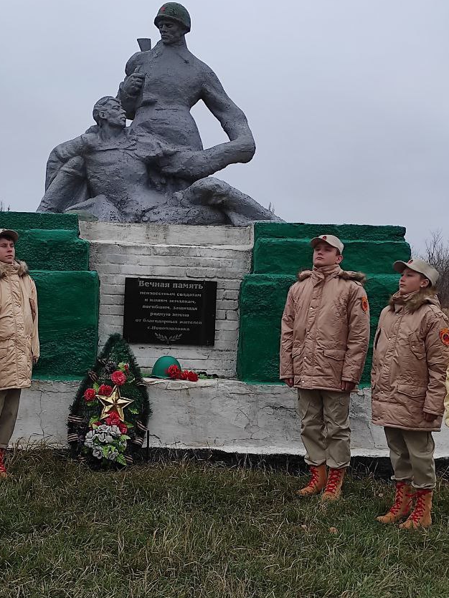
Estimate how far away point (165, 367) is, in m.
5.23
